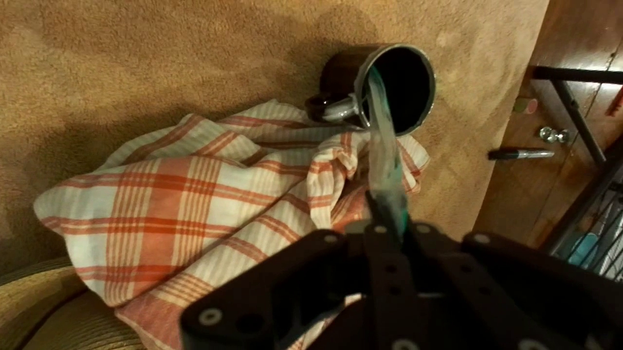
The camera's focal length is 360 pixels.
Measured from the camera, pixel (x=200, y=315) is nine centimetres away.
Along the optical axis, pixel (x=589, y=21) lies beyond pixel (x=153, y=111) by eighteen centimetres.
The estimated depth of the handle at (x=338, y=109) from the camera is twenty-seven centimetres.
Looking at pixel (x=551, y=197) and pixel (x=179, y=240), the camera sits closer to pixel (x=179, y=240).
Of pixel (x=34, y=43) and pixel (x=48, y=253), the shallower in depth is pixel (x=34, y=43).
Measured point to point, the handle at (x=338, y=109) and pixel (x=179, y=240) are fourteen centimetres apart.
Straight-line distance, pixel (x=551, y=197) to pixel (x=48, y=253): sixty-six centimetres.
